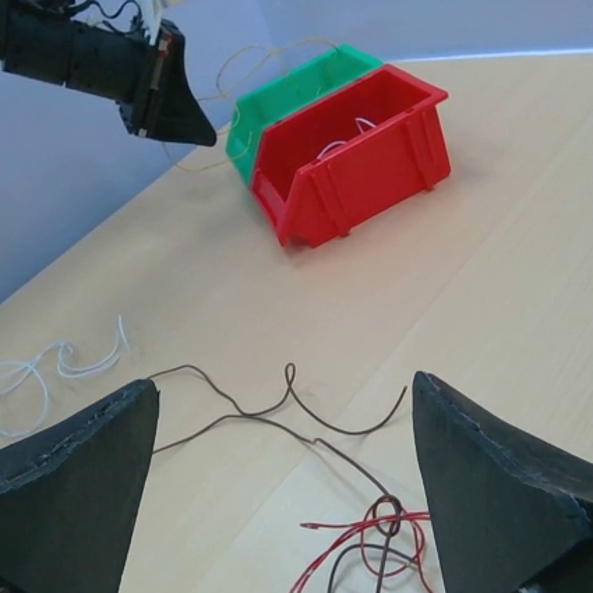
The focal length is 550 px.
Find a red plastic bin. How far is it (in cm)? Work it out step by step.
Pixel: (314, 196)
Edge pixels: (261, 206), (435, 111)
Size in the image = √((435 - 261)² + (206 - 111)²) = 198 px
Real size ≈ 18.2 cm
Depth = focal length · real size / size in the image = 550 · 18.2 / 198 = 50.6 cm
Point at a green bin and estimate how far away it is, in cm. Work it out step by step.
Pixel: (342, 64)
Edge pixels: (228, 156), (350, 46)
Size in the image = √((350 - 228)² + (156 - 46)²) = 164 px
Real size ≈ 18.0 cm
Depth = focal length · real size / size in the image = 550 · 18.0 / 164 = 60.4 cm
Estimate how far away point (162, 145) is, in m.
0.81
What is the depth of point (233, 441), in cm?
37.3
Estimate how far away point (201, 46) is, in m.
0.81
